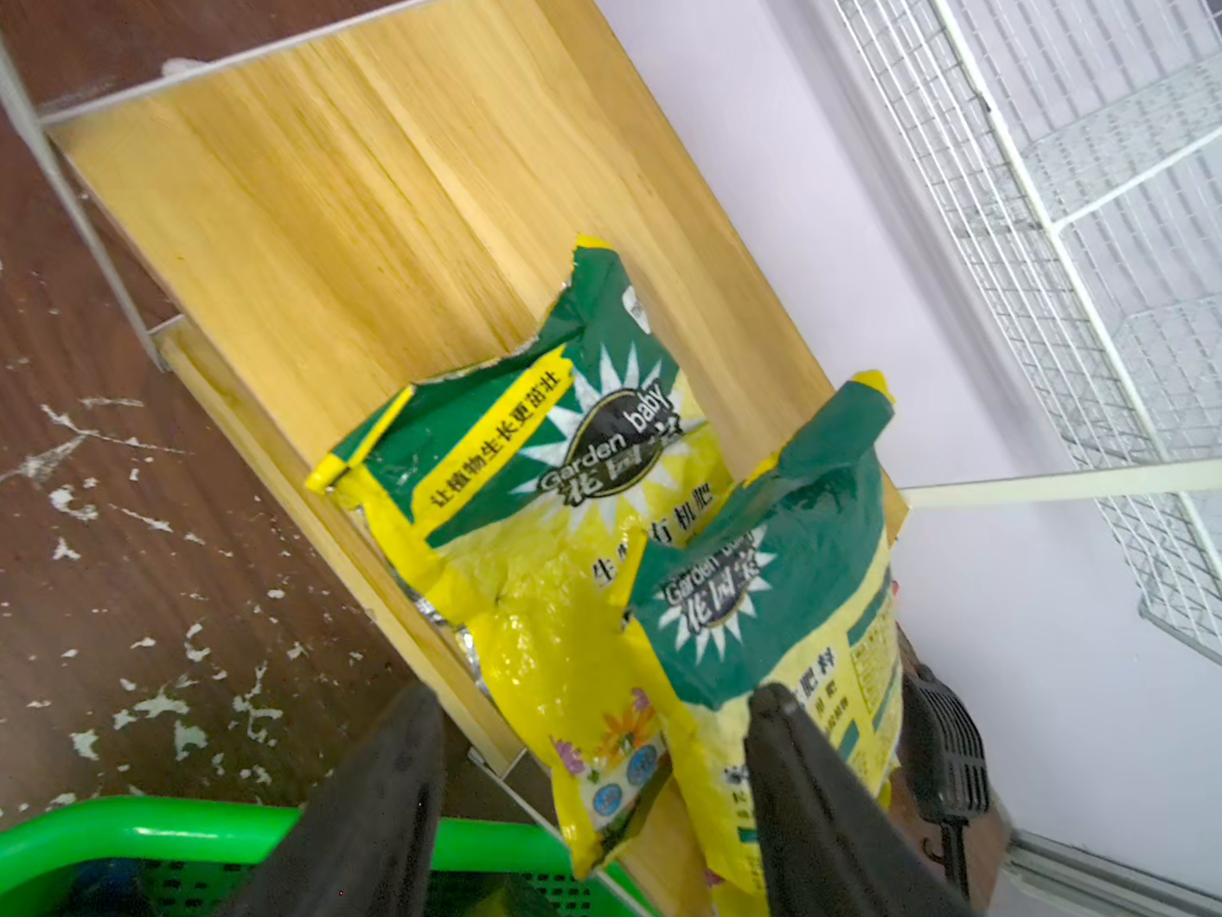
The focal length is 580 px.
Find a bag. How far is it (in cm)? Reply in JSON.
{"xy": [531, 457], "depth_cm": 14.2}
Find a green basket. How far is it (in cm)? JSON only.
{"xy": [197, 843], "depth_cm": 21.5}
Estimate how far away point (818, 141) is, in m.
0.42
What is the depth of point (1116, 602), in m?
0.45
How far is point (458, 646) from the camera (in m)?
0.17
